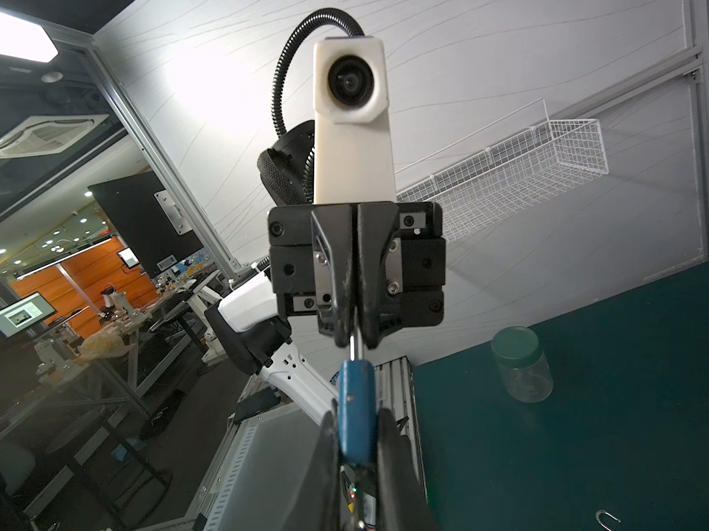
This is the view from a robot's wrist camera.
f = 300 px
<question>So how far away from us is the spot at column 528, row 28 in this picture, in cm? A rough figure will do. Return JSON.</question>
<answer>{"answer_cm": 53}</answer>
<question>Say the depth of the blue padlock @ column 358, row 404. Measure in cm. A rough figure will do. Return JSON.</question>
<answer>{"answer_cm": 8}</answer>
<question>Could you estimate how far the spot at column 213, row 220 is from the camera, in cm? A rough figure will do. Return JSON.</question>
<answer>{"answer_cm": 72}</answer>
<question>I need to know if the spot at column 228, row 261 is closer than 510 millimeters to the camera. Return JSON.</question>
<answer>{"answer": false}</answer>
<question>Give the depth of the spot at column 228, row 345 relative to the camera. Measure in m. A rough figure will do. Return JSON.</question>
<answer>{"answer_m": 0.46}</answer>
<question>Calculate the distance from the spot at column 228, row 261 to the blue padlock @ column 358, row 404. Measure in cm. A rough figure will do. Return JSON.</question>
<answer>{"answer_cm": 74}</answer>
